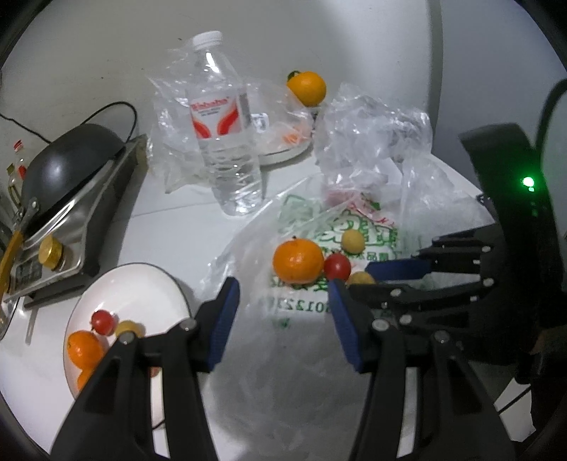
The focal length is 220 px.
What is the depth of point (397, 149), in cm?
22.8
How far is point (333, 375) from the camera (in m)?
0.13
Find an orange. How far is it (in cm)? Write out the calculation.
Position in the image: (297, 260)
Edges: (272, 260), (324, 262)
Size in pixels = √((324 − 272)² + (262 − 260)²) = 52 px
Real size ≈ 4.4 cm
Distance = focal length × real size / size in pixels = 220 × 4.4 / 52 = 18.6 cm
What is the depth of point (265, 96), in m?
0.30
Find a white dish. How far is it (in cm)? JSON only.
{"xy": [283, 154], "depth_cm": 33.9}
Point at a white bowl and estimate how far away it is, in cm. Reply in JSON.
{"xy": [141, 287], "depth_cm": 18.6}
